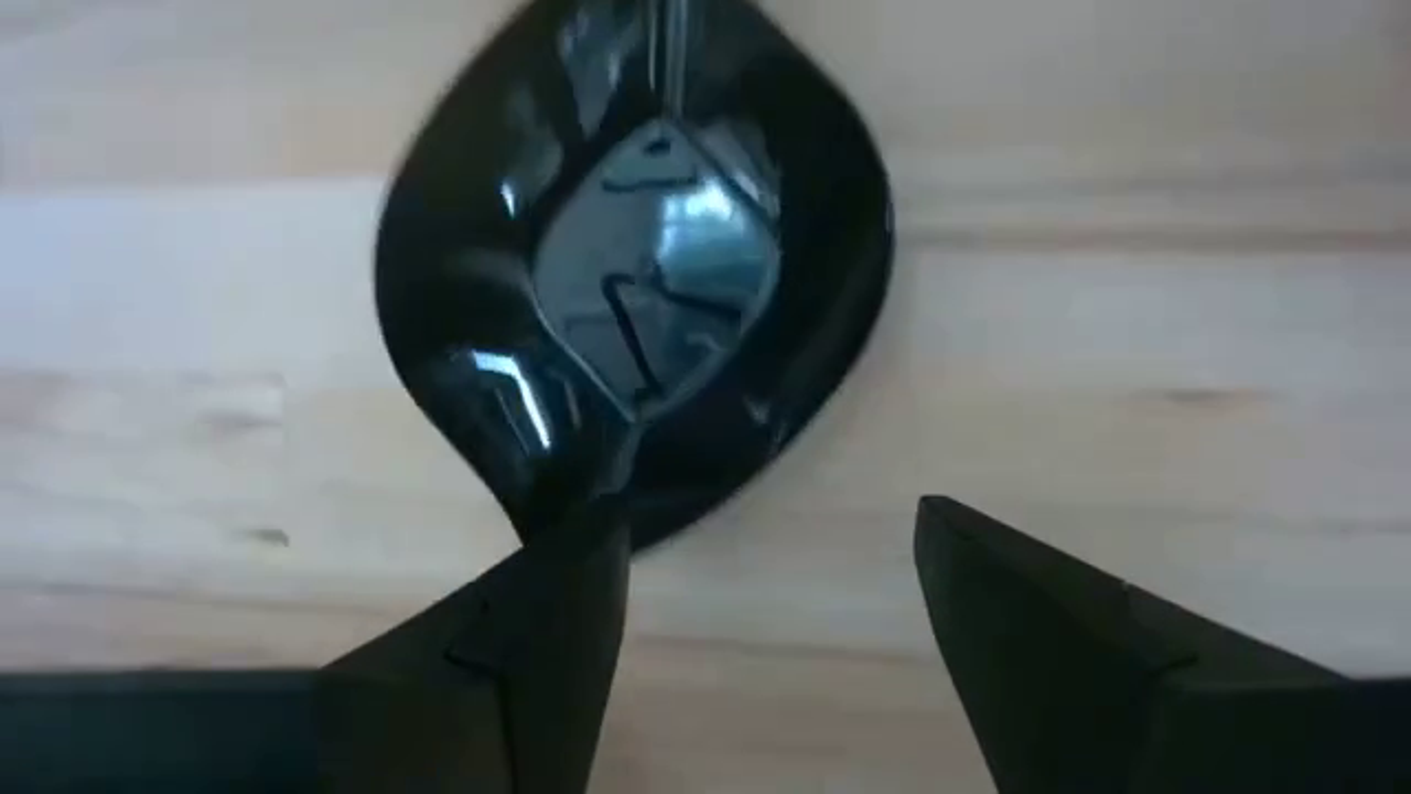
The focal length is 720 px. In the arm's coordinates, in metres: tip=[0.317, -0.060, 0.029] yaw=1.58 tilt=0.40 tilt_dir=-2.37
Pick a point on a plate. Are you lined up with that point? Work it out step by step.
Plate: pixel (636, 309)
Spot straight below the gripper: (803, 489)
Error right in the picture ≈ -0.027 m
Error up in the picture ≈ 0.033 m
Picture right, in the arm's axes = (cos(yaw), sin(yaw)) = (cos(1.58), sin(1.58)) = (-0.009, 1.000)
Picture up, in the arm's axes = (-sin(yaw), cos(yaw)) = (-1.000, -0.009)
Move = error right × picture right + error up × picture up = -0.027 × (-0.009, 1.000) + 0.033 × (-1.000, -0.009) = (-0.033, -0.027) m
Goal = tip + move = (0.317, -0.060) + (-0.033, -0.027) = (0.284, -0.087) m
Length of the move = √((-0.033)² + (-0.027)²) = 0.043 m
Lined up (within 0.02 m)? 0.043 ≥ 0.02, so no
